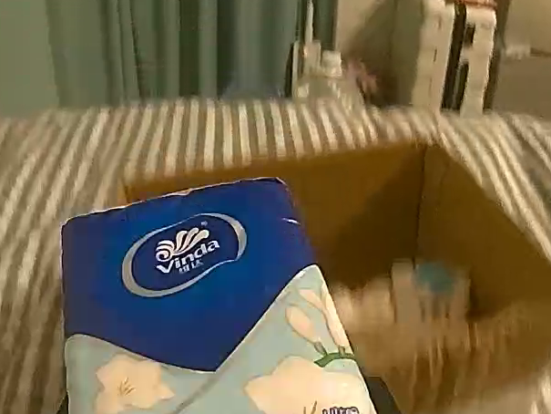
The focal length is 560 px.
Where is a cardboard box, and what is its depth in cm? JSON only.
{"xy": [377, 204], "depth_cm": 39.2}
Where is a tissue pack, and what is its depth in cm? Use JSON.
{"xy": [220, 410], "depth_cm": 9.0}
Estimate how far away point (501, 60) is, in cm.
168.9
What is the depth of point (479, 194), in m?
0.311
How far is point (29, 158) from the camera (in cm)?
54.2
